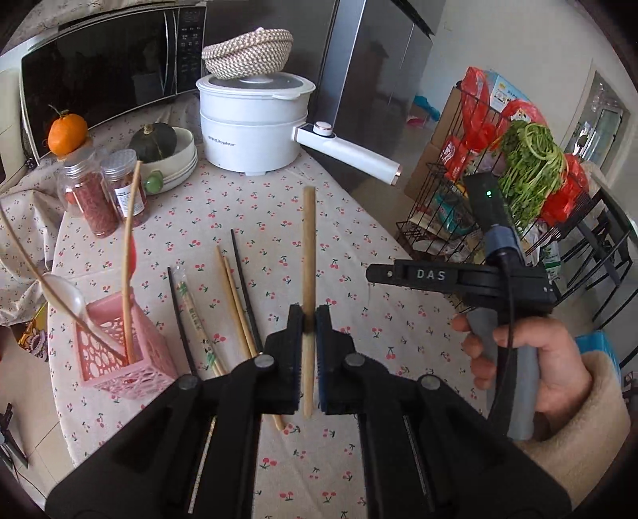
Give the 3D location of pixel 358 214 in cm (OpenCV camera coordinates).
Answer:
(9.3, -6.7, 44.8)

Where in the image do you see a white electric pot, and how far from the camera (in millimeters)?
(251, 119), 364 millimeters

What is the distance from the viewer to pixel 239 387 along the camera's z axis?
2.56 inches

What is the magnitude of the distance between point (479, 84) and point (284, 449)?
2.030 feet

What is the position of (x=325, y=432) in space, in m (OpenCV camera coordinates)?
(0.018, 0.192, 0.208)

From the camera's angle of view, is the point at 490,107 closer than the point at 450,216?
Yes

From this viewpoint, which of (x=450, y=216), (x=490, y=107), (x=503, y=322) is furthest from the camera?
(x=450, y=216)

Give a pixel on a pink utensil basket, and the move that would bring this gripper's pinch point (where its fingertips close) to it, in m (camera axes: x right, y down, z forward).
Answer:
(119,351), offset (-0.179, 0.061, 0.036)

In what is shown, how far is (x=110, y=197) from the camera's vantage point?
28.5 centimetres

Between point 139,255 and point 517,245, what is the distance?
436 millimetres

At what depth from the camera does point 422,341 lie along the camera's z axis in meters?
0.292

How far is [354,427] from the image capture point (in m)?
0.214

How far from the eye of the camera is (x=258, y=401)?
0.218 feet

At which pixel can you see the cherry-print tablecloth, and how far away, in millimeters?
(359, 247), 394 millimeters

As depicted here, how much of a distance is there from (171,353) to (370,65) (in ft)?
2.457

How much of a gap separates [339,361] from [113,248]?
39.0 cm

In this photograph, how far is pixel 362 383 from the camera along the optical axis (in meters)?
0.069

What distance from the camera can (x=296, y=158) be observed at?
535 millimetres

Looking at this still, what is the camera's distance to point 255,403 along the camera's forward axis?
2.46 inches

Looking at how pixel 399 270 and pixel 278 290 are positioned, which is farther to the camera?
pixel 278 290
